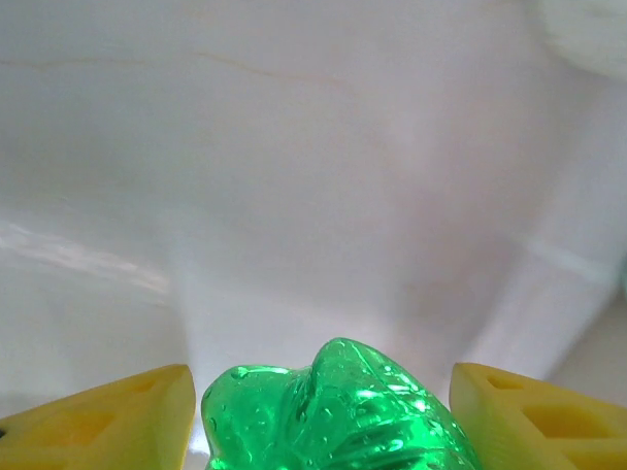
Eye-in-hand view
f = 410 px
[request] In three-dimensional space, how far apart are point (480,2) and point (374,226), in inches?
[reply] roughly 4.0 inches
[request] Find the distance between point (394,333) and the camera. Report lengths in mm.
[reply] The depth is 259 millimetres.
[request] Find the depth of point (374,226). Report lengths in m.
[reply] It's 0.193 metres away.
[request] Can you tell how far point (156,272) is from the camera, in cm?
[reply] That's 14.0 centimetres.
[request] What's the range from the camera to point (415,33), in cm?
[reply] Close to 15.0 centimetres.
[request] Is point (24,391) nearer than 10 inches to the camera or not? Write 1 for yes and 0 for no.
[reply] 1
